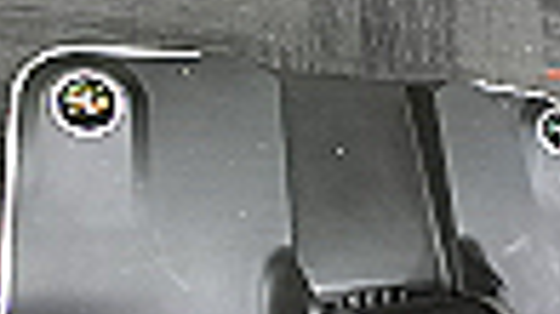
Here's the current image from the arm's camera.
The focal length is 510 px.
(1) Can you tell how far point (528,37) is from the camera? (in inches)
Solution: I'd say 39.0in.
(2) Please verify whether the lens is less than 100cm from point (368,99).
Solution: yep
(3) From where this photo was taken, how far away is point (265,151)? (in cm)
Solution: Point (265,151) sits about 50.6cm away.
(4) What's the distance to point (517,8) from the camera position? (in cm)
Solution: 99.0cm, roughly.
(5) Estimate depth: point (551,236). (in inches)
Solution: Its depth is about 23.4in.
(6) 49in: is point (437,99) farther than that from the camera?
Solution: nope
